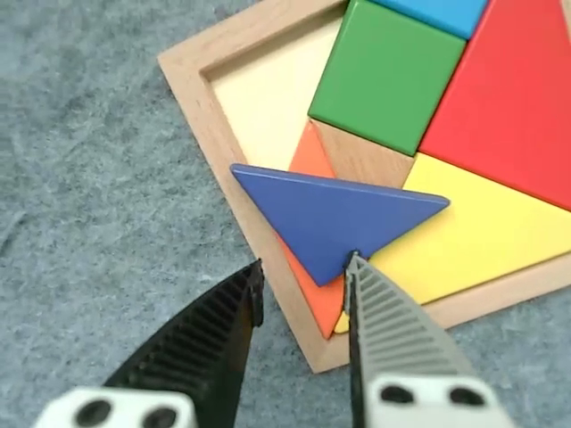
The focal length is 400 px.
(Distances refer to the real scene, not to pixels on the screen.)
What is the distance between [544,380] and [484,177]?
3.43 inches

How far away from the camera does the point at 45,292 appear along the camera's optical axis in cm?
15.2

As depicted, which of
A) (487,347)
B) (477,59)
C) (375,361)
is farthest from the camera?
(487,347)

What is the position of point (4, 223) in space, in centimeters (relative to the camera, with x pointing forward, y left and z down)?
(14.5, 10.1, 0.3)

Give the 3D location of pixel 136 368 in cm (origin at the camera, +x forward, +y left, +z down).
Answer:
(8.4, 3.1, 3.2)

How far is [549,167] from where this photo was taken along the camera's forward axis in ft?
0.400

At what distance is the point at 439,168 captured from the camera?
12.4 centimetres

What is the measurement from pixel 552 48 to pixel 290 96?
2.99 inches

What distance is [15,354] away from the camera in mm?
161

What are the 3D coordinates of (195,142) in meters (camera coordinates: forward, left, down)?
(0.135, 0.030, -0.024)

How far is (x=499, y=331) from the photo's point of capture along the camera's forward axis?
0.148 m

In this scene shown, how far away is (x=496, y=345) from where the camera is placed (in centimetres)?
14.9

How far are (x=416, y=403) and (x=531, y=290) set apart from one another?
0.086m

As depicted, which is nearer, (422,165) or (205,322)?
(205,322)

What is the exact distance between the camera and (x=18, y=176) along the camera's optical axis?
140mm

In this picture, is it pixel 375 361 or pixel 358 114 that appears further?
pixel 358 114

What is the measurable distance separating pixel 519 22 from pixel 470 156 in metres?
0.039

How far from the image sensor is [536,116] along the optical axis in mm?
119

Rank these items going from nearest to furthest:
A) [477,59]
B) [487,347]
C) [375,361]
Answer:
[375,361]
[477,59]
[487,347]

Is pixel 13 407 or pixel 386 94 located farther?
pixel 13 407

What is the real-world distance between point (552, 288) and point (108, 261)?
154 mm

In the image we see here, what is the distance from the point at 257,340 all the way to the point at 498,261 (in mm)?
89

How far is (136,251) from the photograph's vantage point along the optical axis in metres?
0.147
